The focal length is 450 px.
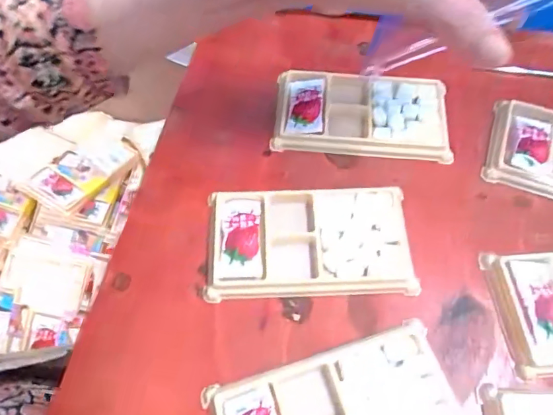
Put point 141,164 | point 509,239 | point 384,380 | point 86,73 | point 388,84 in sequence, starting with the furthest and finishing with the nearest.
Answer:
1. point 141,164
2. point 388,84
3. point 509,239
4. point 86,73
5. point 384,380

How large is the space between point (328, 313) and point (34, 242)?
420 millimetres

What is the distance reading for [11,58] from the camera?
0.871 ft

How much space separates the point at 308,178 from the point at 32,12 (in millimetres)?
201

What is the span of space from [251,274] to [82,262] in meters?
0.319

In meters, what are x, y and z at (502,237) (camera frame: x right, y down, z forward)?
(0.158, 0.021, 0.314)

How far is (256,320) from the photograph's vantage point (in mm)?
284

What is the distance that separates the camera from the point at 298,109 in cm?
35.4

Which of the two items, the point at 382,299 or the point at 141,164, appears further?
the point at 141,164

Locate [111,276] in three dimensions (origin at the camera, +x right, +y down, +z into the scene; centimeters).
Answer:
(-11.0, 4.6, 29.9)

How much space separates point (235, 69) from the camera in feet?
1.293

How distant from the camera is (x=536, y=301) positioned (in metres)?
0.277

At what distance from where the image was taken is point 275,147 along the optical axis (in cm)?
34.9

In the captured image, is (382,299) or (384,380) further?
(382,299)

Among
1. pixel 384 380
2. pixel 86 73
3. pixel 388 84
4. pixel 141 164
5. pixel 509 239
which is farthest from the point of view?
pixel 141 164

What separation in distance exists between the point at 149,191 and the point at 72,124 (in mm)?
409

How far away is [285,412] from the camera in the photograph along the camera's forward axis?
248mm

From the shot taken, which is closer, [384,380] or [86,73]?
[384,380]

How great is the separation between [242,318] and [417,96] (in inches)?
8.97

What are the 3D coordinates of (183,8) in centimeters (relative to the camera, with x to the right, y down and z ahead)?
(-5.5, -11.6, 26.3)

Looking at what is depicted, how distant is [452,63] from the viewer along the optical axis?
1.246ft

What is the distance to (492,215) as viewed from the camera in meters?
0.323

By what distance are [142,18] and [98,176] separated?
335 millimetres
